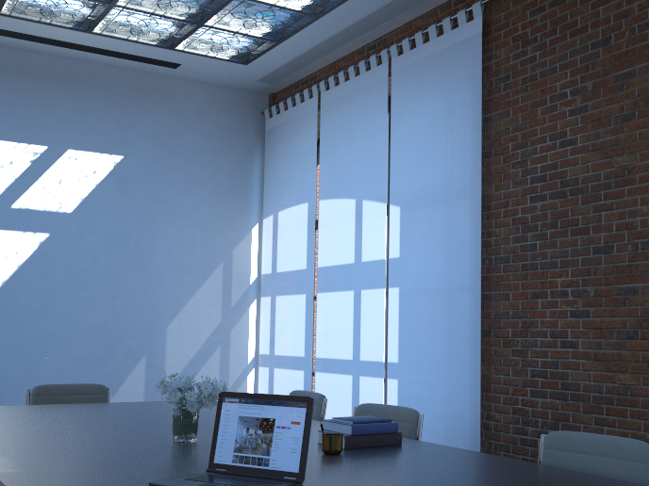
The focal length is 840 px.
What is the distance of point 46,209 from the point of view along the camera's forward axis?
8.32m

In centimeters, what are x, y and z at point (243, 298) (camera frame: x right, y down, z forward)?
(-88, 61, 924)

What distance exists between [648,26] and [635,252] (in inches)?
53.3

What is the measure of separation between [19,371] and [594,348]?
18.0 ft

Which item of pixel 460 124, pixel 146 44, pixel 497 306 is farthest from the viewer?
pixel 146 44

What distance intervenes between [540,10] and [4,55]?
5203 millimetres

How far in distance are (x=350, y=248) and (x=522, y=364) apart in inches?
94.7

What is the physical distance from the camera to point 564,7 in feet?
18.1

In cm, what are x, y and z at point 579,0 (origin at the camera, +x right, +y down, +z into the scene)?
(167, -159, 541)

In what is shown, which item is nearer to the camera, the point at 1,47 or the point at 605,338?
the point at 605,338

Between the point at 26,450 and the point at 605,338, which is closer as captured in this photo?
the point at 26,450

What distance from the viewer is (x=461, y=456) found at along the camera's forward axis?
3.30 meters

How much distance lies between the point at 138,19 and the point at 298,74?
1923mm

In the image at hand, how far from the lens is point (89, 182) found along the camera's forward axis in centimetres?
855

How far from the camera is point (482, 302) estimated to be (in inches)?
238

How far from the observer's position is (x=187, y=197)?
903 centimetres

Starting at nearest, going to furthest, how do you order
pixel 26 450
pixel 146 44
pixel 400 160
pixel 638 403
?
pixel 26 450
pixel 638 403
pixel 400 160
pixel 146 44

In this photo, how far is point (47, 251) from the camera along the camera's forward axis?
8.29 metres

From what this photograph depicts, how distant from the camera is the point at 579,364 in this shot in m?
5.17

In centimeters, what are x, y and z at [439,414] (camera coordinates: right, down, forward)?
(87, 131, 628)

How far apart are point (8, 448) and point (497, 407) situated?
11.3ft

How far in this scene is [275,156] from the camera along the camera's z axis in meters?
9.14

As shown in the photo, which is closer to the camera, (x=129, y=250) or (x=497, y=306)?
(x=497, y=306)
